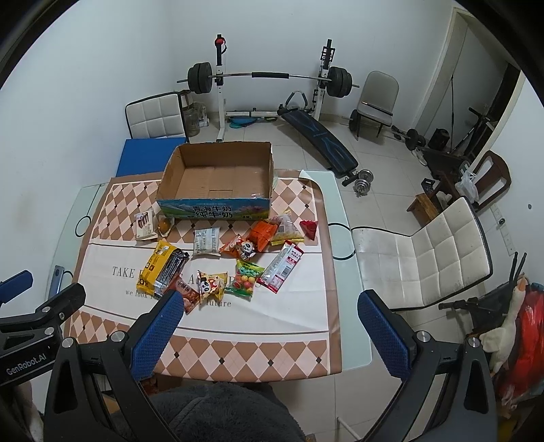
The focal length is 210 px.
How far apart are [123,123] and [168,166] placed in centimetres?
84.4

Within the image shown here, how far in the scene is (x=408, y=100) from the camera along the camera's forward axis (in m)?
1.836

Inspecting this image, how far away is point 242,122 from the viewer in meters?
2.089

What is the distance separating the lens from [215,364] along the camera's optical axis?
1.406ft

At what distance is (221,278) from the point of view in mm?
515

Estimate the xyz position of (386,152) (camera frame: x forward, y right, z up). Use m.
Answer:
(2.072, 1.357, 0.906)

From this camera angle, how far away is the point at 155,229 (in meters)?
0.605

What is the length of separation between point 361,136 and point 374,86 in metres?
0.663

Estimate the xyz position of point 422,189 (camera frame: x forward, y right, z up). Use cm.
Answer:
(181.7, 164.6, 43.7)

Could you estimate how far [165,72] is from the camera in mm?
1314

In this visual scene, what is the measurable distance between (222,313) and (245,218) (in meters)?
0.282

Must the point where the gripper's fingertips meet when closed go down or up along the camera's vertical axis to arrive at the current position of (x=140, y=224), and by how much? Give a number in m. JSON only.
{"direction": "up", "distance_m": 0.053}

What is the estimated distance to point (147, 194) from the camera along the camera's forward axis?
2.225 ft

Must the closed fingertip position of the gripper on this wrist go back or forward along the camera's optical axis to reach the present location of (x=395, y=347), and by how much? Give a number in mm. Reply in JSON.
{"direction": "back", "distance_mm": 61}

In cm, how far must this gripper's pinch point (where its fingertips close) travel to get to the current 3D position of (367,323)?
6.2

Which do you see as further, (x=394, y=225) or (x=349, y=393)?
(x=394, y=225)

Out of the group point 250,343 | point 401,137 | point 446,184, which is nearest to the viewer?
point 250,343

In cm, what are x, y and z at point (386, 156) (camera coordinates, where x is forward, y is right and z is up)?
(202.9, 132.1, 83.5)

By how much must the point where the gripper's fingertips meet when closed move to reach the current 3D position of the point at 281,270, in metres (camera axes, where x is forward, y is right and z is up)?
(0.423, 0.026, -0.072)

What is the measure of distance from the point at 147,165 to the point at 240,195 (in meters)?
0.768

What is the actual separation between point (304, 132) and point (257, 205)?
154.3 centimetres

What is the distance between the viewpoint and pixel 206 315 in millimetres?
491

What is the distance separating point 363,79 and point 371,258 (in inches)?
81.25

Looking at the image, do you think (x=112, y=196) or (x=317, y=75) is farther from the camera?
(x=317, y=75)

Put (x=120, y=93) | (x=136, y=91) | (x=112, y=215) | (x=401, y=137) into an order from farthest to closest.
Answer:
1. (x=401, y=137)
2. (x=136, y=91)
3. (x=120, y=93)
4. (x=112, y=215)

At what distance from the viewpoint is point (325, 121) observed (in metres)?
2.278

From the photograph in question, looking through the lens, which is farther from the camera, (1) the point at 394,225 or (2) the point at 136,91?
(1) the point at 394,225
